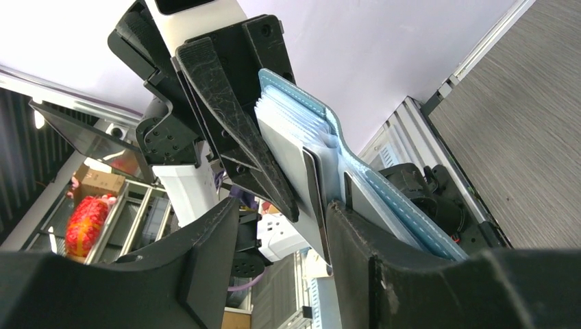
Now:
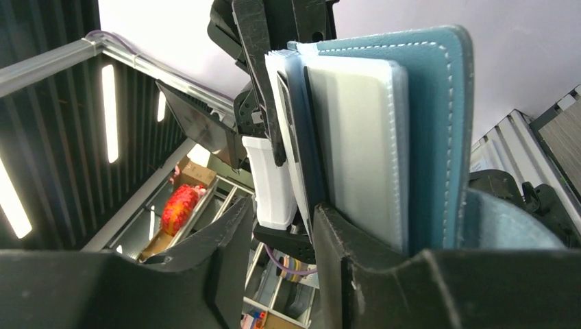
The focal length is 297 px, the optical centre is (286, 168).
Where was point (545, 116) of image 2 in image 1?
[431, 102]
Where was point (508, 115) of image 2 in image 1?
[403, 101]
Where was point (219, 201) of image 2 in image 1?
[134, 206]
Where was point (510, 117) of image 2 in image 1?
[405, 103]
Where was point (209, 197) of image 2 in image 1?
[121, 204]
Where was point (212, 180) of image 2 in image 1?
[122, 186]
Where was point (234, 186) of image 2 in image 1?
[149, 188]
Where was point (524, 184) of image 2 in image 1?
[425, 168]
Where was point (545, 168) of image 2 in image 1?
[436, 149]
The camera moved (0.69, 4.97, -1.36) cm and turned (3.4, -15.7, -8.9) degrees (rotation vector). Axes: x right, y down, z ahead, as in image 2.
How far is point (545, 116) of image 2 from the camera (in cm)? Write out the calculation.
In image 1: (431, 102)
Lens distortion: small
With the camera's turn undone = (431, 102) rotated by (-3.4, 15.7, 8.9) degrees = (558, 143)
Shift in y = 143 − 116 = 27 px
Pixels from centre = 143 − 168 = -25 px
Depth = (focal length × move down − pixels from centre × move ahead) / shift = (297 × 4.97 − (-25) × (-1.36)) / 27 = (1476.09 − 34) / 27 = 1442.09 / 27 = 53.4 cm
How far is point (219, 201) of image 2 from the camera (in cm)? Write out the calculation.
In image 1: (134, 206)
Lens distortion: small
With the camera's turn undone = (134, 206) rotated by (-3.4, 15.7, 8.9) degrees = (220, 204)
Shift in y = 204 − 201 = 3 px, too small to triangulate
Depth by eye ≈ 442.2 cm
